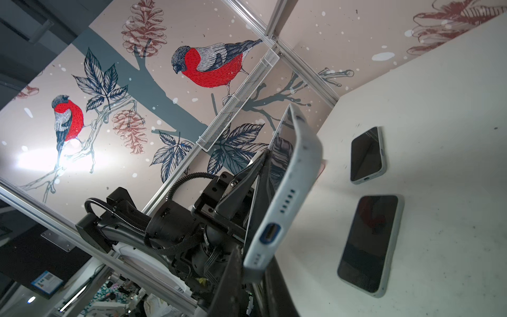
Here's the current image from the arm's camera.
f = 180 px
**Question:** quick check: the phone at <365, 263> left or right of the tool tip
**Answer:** right

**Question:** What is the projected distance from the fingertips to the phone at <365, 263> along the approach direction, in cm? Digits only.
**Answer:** 11.4

